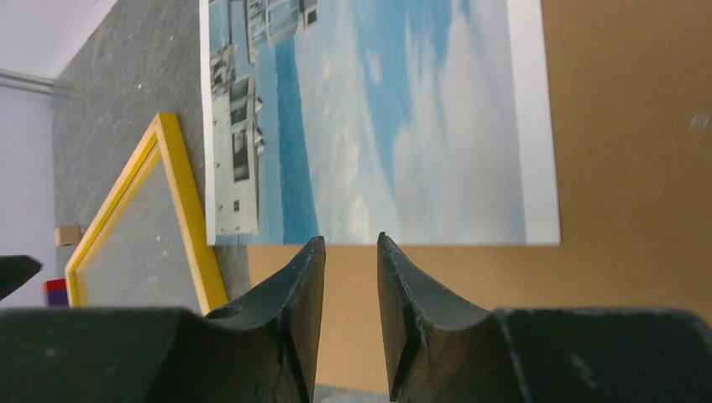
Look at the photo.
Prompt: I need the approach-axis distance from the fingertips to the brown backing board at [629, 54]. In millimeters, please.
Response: 59

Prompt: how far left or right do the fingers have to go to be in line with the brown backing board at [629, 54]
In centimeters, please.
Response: right by 11.4

